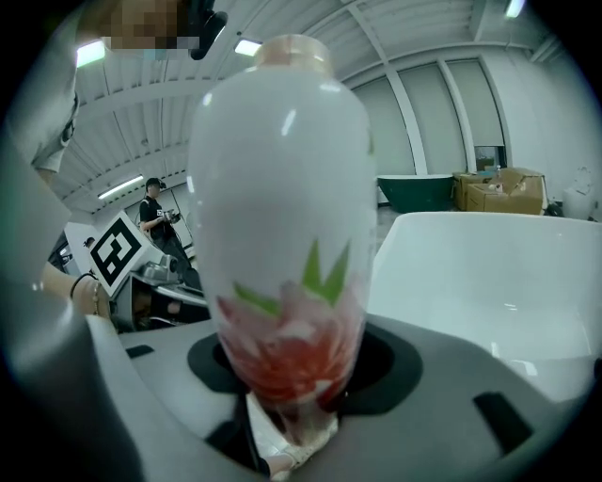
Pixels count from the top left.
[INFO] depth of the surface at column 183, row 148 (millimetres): 2491
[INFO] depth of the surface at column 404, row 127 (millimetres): 1924
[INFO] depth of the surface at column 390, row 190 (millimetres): 2050
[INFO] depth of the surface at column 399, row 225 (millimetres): 575
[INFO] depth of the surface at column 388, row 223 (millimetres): 1992
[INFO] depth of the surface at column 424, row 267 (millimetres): 479
